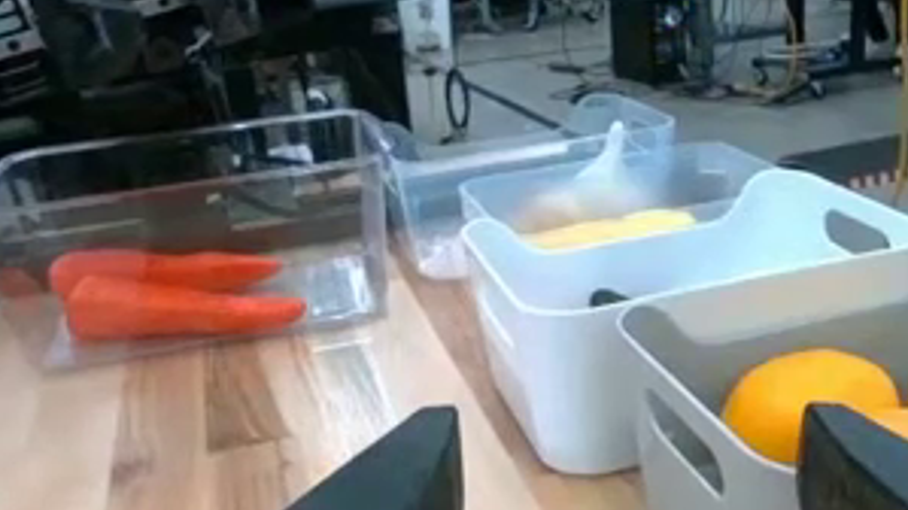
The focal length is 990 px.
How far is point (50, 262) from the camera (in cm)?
55.8
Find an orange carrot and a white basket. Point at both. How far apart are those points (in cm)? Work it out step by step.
Orange carrot: at (116, 308), depth ≈ 57.0 cm
White basket: at (791, 223), depth ≈ 53.7 cm
Offset in the image plane ≈ 38.3 cm
Depth offset = 57.0 − 53.7 = 3.3 cm
Distance = √(offset in the image plane² + depth offset²) = √(38.3² + 3.3²) = 38.4 cm
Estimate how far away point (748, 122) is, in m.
4.577
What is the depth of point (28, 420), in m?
0.494
